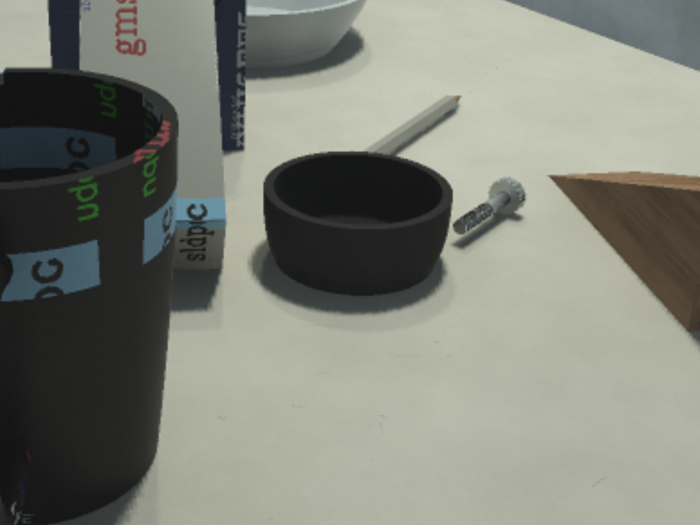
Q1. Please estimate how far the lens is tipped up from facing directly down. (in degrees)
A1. 62

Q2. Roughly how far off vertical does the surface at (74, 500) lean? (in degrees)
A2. 6

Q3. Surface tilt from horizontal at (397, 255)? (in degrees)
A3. 85

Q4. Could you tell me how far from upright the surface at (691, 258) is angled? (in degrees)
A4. 1

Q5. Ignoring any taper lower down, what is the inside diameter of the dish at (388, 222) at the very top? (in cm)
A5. 6.0

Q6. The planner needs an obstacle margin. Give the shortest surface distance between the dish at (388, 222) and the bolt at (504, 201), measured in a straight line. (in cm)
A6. 0.7

